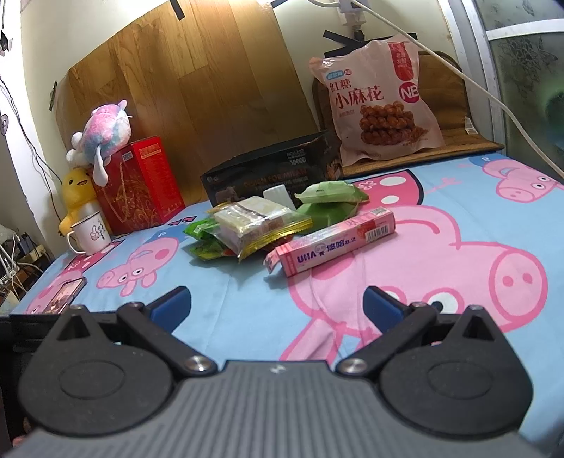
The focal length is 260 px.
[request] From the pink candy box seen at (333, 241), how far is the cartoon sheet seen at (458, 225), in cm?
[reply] 12.8 cm
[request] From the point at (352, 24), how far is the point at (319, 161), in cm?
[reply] 36.6 cm
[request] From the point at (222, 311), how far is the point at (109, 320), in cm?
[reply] 15.4 cm
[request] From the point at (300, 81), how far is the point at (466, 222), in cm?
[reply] 44.7 cm
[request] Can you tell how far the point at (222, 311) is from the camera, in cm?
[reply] 21.9 cm
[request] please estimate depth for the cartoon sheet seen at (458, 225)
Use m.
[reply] 0.210 m
